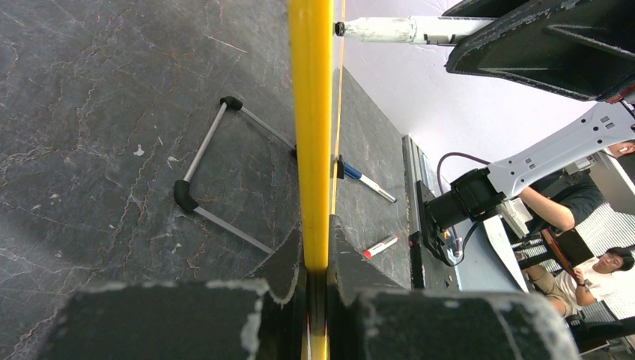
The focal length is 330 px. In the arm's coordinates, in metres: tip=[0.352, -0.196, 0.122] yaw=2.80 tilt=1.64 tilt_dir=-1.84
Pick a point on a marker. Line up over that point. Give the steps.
Marker: at (382, 245)
Spot straight below the gripper: (197, 304)
Error right in the image ≈ 0.228 m
Error up in the image ≈ 0.154 m
Image right, in the arm's axes = (cos(yaw), sin(yaw)) = (cos(2.80), sin(2.80)) = (-0.942, 0.335)
Image up, in the arm's axes = (-sin(yaw), cos(yaw)) = (-0.335, -0.942)
Move = error right × image right + error up × image up = 0.228 × (-0.942, 0.335) + 0.154 × (-0.335, -0.942) = (-0.266, -0.069) m
Target = tip + move = (0.352, -0.196) + (-0.266, -0.069) = (0.086, -0.265) m
Length of the move = √((-0.266)² + (-0.069)²) = 0.275 m
Lined up before moving (within 0.02 m)? 0.275 ≥ 0.02, so no
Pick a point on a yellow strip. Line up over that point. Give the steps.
Yellow strip: at (314, 138)
Spot straight below the gripper: (197, 304)
Error right in the image ≈ -0.055 m, after correcting for the viewing angle (in raw pixels, the point is right of the landing spot)
Error up in the image ≈ -0.045 m, after correcting for the viewing angle (in raw pixels, the point is above the landing spot)
Image right, in the arm's axes = (cos(yaw), sin(yaw)) = (cos(2.80), sin(2.80)) = (-0.942, 0.335)
Image up, in the arm's axes = (-sin(yaw), cos(yaw)) = (-0.335, -0.942)
Move = error right × image right + error up × image up = -0.055 × (-0.942, 0.335) + (-0.045) × (-0.335, -0.942) = (0.067, 0.024) m
Target = tip + move = (0.352, -0.196) + (0.067, 0.024) = (0.419, -0.172) m
Length of the move = √(0.067² + 0.024²) = 0.071 m
Lined up before moving (within 0.02 m)? 0.071 ≥ 0.02, so no
